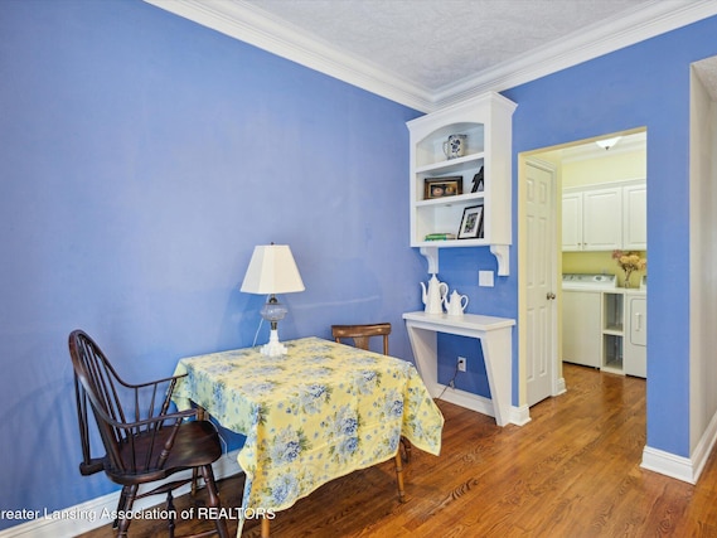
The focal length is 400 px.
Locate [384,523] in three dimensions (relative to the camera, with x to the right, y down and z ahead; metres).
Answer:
(0.13, 1.23, 1.92)

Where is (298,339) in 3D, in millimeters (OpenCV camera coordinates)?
(-407, 474, 2668)

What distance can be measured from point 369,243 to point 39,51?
2222 millimetres

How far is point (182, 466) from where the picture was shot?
157 cm

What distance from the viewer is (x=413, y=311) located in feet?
11.7

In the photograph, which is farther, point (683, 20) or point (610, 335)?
point (610, 335)

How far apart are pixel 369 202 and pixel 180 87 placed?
1537mm

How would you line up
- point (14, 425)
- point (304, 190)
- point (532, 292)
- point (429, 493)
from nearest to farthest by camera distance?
point (14, 425) → point (429, 493) → point (304, 190) → point (532, 292)

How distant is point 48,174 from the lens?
1.79 metres

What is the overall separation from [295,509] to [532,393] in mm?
2220

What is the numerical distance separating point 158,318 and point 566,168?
525cm

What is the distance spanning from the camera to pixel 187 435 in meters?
1.84

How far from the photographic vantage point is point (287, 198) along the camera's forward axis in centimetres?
264

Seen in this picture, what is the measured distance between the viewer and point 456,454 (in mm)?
2619

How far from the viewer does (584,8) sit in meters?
2.36

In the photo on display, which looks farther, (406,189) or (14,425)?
(406,189)

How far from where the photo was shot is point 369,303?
10.4ft

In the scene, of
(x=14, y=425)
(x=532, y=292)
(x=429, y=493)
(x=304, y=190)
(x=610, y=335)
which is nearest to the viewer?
(x=14, y=425)

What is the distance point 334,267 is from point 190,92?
143 centimetres

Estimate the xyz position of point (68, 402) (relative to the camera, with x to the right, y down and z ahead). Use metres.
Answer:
(-1.36, 0.62, 1.84)

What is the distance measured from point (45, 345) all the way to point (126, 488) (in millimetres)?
735

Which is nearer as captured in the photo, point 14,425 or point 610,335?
point 14,425

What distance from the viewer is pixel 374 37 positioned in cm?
263
